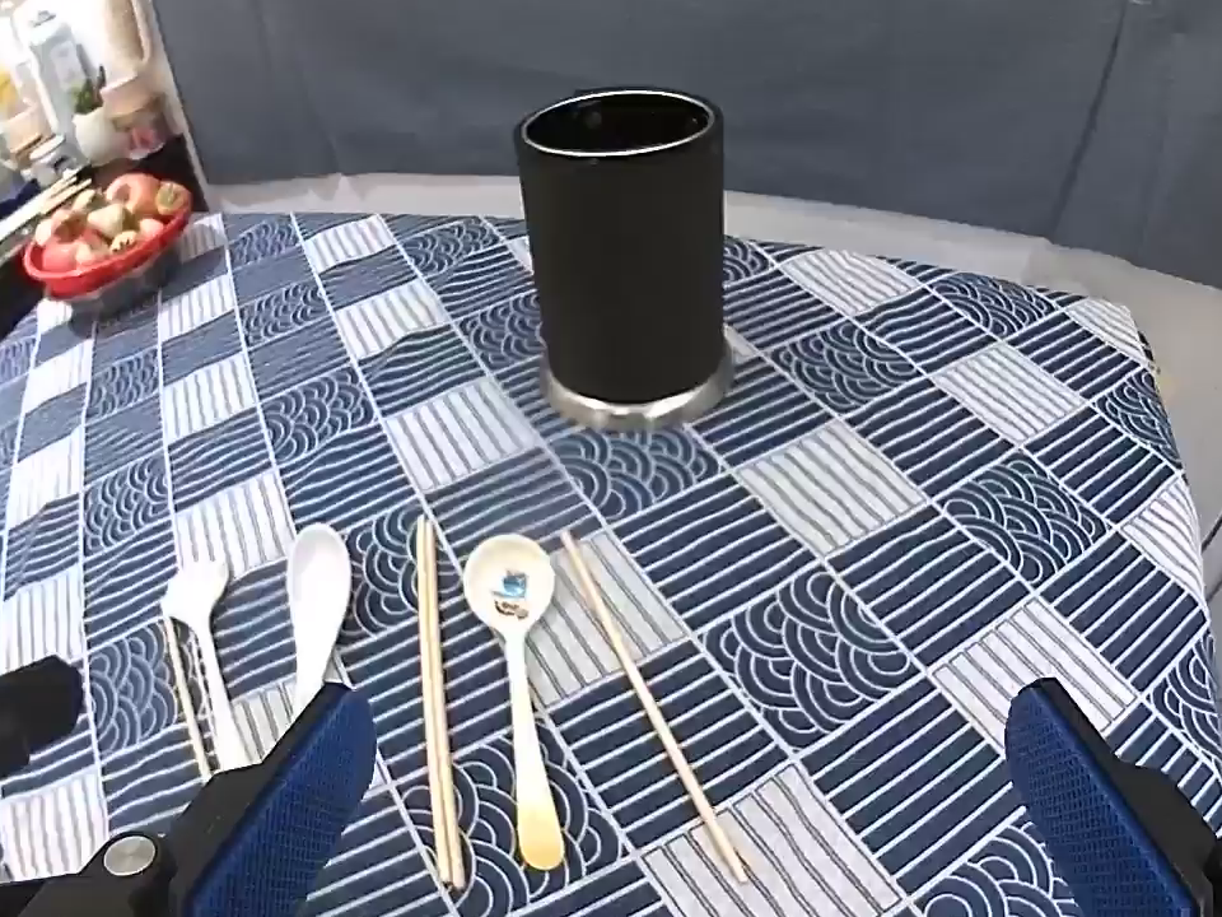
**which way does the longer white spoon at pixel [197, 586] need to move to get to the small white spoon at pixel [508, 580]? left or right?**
Right.

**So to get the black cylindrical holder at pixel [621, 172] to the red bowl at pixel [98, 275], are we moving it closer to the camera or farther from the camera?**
Farther.

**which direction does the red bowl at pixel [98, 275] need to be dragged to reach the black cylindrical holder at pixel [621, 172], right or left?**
Right.

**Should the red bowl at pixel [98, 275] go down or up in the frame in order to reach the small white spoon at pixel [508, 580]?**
Down.

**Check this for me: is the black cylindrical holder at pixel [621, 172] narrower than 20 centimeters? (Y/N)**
Y.

